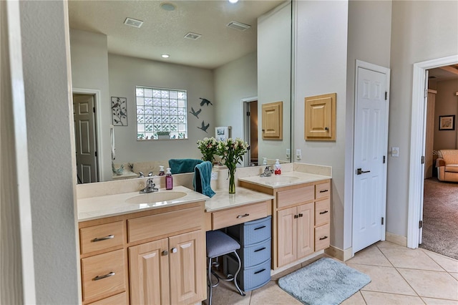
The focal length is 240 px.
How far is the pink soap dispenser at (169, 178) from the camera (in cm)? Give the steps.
Edges: (169, 167), (169, 190)
True size ~ 20.2 cm
Size in the image = 190 - 167 = 23 px
Distance from the camera = focal length * true size / size in the image = 240 * 20.2 / 23 = 210.8 cm
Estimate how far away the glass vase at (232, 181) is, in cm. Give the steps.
Edges: (232, 169), (232, 194)
True size ~ 24.4 cm
Size in the image = 194 - 169 = 25 px
Distance from the camera = focal length * true size / size in the image = 240 * 24.4 / 25 = 234.2 cm
